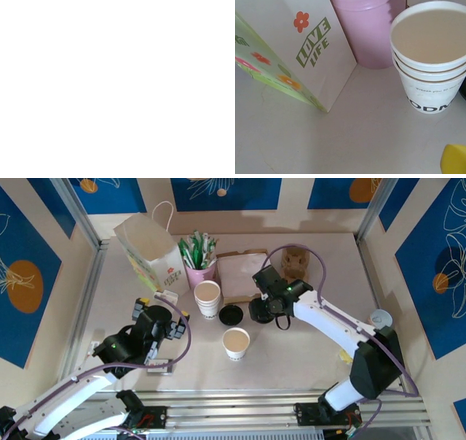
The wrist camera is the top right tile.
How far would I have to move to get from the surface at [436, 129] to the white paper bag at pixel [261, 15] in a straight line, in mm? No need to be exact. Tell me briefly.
The distance is about 270 mm.

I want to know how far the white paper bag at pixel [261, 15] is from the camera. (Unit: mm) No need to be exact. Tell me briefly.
Approximately 202 mm.

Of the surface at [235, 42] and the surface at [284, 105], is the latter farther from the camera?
yep

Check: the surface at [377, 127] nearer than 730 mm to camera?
yep

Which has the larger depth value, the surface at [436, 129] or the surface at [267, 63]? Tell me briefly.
The surface at [436, 129] is more distant.

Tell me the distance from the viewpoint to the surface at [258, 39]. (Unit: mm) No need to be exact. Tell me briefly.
Maybe 212 mm.

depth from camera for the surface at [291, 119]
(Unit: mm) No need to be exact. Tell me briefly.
Approximately 386 mm.

